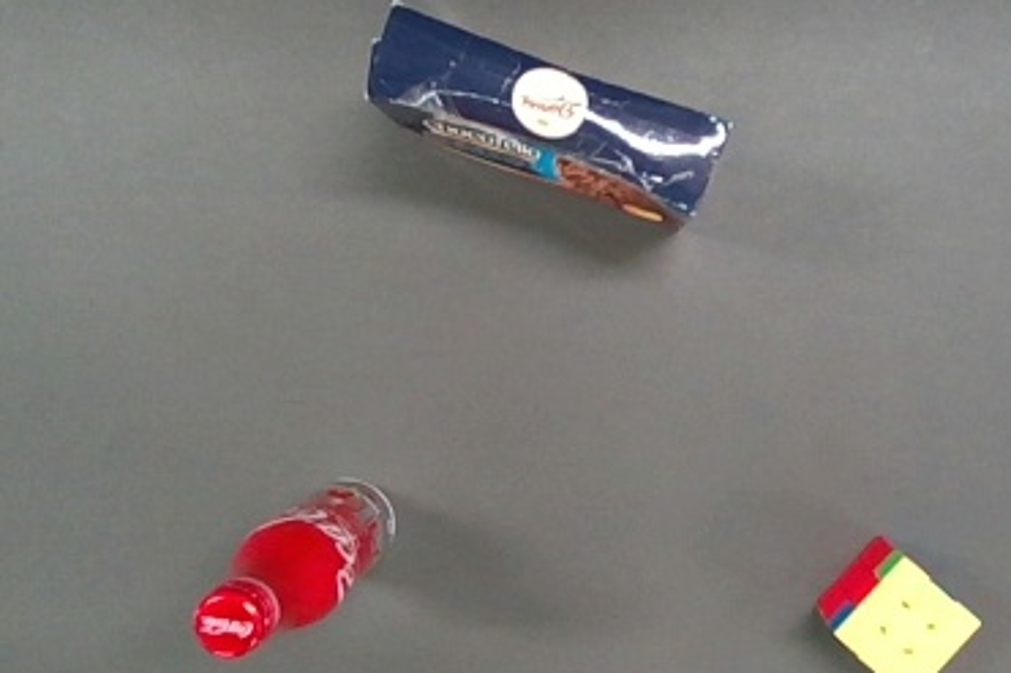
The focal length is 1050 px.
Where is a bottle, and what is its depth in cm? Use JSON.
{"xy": [298, 565], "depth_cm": 46.8}
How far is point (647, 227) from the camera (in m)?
0.59
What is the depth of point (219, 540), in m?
0.60
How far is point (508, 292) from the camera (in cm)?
58.7
